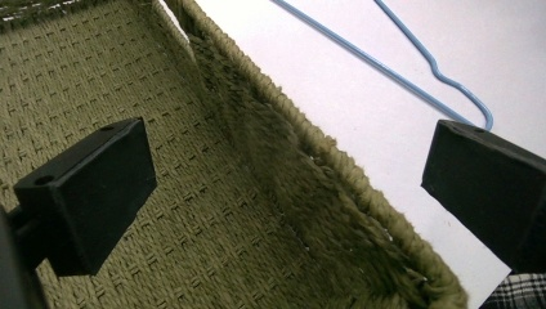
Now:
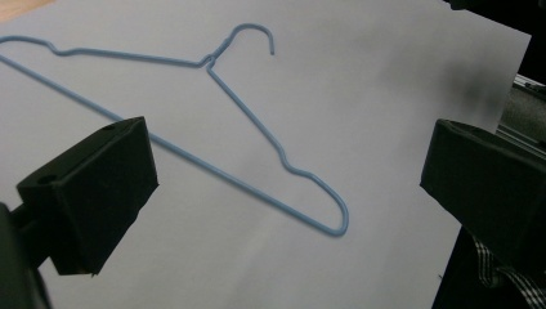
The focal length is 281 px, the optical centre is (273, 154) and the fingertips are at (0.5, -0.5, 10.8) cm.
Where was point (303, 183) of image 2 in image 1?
[451, 90]
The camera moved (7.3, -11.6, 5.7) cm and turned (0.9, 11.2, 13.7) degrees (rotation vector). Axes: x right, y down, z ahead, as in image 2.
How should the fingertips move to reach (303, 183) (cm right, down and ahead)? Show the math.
Same point in image 1: (451, 90)
Lens distortion: small
Without the rotation = (451, 90) rotated by (-0.9, -11.2, -13.7) degrees = (365, 70)
Shift in y = 70 - 183 = -113 px
Pixels from centre = 70 - 154 = -84 px
Depth = (focal length · move down - pixels from centre · move ahead) / shift = (281 · (-11.6) - (-84) · 5.7) / (-113) = (-3259.6 - (-478.8)) / (-113) = -2780.8 / (-113) = 24.6 cm
Right of the camera = (x - centre x) · depth / focal length = (303 - 273) · 24.6 / 281 = 2.6 cm
Down from the camera = (y - centre y) · depth / focal length = (183 - 154) · 24.6 / 281 = 2.5 cm
Offset = (right, down, depth) - fingertips = (2.6, 2.5, 24.6) - (0.5, -0.5, 10.8) = (2.1, 3.0, 13.8) cm
Between the fingers? no
